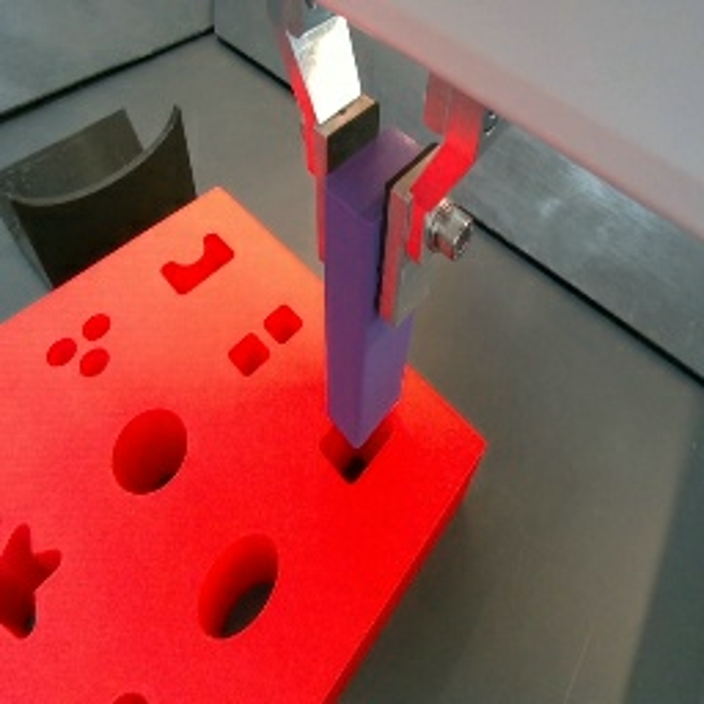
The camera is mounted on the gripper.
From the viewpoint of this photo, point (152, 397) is 8.7in away.
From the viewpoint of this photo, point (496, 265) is 14.0in away.
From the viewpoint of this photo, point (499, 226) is 14.6in away.
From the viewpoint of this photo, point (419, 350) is 12.1in away.
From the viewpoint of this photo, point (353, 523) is 7.7in away.
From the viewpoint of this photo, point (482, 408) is 11.3in away.
